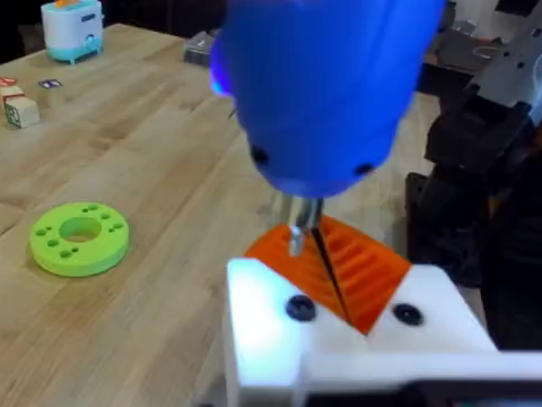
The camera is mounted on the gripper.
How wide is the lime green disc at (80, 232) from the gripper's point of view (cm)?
8.6 cm
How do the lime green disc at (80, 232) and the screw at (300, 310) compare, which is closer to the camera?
Looks like the screw.
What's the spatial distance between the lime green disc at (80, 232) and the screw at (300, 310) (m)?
That's roughly 0.323 m.
